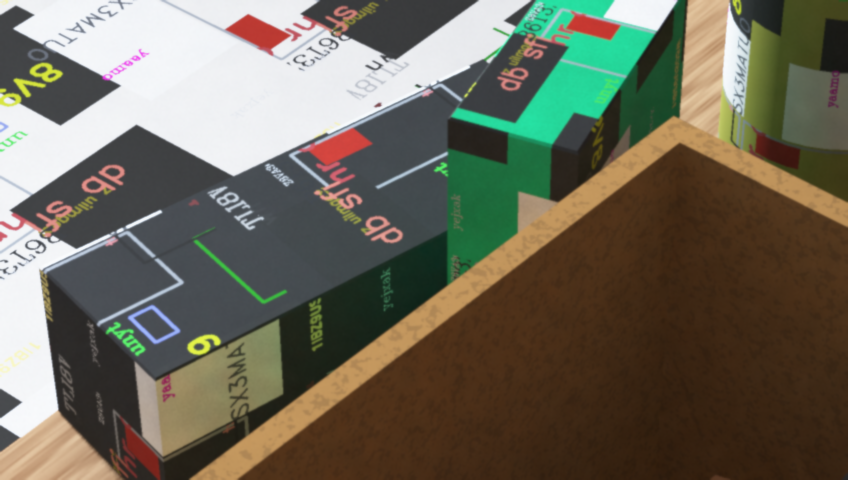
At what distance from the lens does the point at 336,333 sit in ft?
2.830

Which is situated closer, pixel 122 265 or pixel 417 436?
pixel 417 436

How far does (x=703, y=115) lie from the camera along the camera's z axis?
103.3 centimetres

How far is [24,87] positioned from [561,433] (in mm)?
1658

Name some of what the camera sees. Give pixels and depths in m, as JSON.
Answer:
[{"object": "box", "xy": [251, 288], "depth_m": 0.850}]

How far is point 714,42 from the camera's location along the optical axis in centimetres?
107.2

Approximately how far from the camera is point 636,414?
2.626ft

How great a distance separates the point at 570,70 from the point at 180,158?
153.4cm

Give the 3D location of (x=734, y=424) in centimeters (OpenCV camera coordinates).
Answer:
(9.6, 5.7, 79.1)

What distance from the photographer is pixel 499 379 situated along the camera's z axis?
2.369 feet

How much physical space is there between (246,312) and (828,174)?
0.684 feet

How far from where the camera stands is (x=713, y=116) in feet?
3.389

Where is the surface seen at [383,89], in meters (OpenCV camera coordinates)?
(-0.037, -0.138, 2.355)

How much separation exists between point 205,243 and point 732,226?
204mm

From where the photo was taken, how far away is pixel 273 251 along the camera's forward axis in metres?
0.865

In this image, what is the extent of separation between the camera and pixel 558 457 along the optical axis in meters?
0.772

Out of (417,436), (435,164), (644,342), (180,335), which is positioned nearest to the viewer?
(417,436)

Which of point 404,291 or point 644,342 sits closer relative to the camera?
point 644,342
